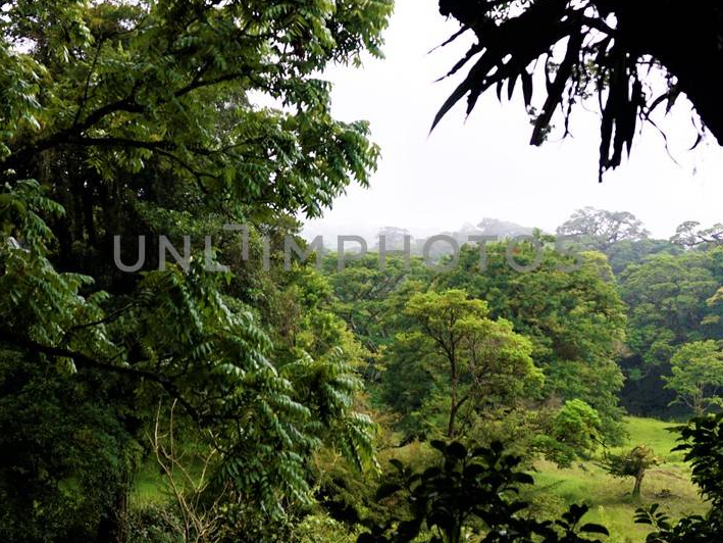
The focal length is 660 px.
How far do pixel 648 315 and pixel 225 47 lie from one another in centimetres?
3439

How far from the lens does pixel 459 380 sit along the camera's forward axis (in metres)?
18.8

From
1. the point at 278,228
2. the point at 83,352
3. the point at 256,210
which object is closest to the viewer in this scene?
the point at 83,352

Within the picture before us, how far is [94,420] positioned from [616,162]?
9521 mm

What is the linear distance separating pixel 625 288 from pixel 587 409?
23.3 m

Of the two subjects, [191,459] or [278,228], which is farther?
[278,228]

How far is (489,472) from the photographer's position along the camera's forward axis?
2343 millimetres

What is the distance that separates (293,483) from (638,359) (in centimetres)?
3419

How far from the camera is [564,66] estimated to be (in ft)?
6.01

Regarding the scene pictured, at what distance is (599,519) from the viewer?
1867 centimetres

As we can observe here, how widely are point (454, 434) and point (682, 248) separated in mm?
42659

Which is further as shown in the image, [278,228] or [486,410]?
[486,410]

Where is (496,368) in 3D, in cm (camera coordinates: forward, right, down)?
(1826, 368, 262)

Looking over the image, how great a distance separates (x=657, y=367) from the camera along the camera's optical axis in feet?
110

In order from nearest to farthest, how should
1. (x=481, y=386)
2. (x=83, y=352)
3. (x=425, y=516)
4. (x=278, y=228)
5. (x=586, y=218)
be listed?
(x=425, y=516) → (x=83, y=352) → (x=278, y=228) → (x=481, y=386) → (x=586, y=218)

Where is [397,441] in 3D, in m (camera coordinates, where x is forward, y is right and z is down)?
(16.90, 0.90, 4.27)

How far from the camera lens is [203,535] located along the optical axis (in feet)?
20.6

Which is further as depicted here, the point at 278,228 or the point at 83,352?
the point at 278,228

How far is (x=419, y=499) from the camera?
7.51ft

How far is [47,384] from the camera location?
31.1 feet

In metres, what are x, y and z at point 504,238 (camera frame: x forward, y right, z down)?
(25.59, 5.52, -1.35)

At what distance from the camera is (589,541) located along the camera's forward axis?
228cm

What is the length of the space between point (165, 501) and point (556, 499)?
34.5 feet
